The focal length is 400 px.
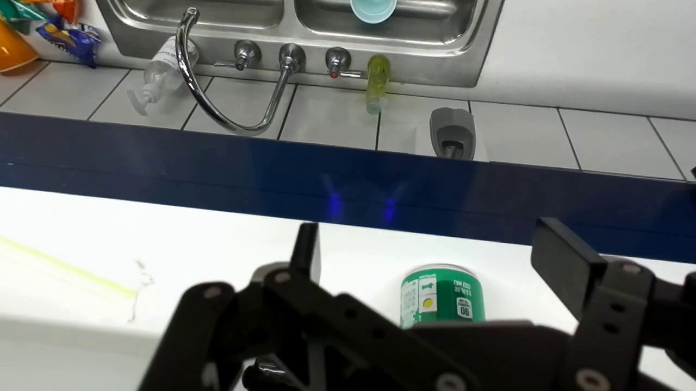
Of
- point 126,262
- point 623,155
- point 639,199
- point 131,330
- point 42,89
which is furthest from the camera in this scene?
point 42,89

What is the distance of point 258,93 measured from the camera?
0.920 meters

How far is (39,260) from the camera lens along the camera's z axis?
0.332 m

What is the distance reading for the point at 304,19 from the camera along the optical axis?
854mm

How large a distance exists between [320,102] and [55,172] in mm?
676

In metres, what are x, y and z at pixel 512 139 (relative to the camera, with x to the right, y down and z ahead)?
(0.343, -0.110, 0.847)

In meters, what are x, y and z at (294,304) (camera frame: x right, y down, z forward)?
(-0.014, 0.028, 0.098)

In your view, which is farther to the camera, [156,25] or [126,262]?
[156,25]

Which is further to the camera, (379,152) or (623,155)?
(623,155)

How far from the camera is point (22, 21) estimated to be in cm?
85.1

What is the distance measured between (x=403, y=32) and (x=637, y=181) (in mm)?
673

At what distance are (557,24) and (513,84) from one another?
0.486 ft

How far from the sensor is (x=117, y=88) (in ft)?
2.984

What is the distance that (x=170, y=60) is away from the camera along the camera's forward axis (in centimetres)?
81.7

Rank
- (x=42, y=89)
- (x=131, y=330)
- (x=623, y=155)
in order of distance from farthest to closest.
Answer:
(x=42, y=89) > (x=623, y=155) > (x=131, y=330)

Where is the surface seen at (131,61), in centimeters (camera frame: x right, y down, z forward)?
(-52.4, -30.9, 94.7)

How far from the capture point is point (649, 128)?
0.890m

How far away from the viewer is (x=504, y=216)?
0.263 m

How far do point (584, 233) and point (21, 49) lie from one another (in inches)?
45.80

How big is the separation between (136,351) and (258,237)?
1.064ft

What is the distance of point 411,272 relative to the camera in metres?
0.280

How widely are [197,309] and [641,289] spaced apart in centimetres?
11.4
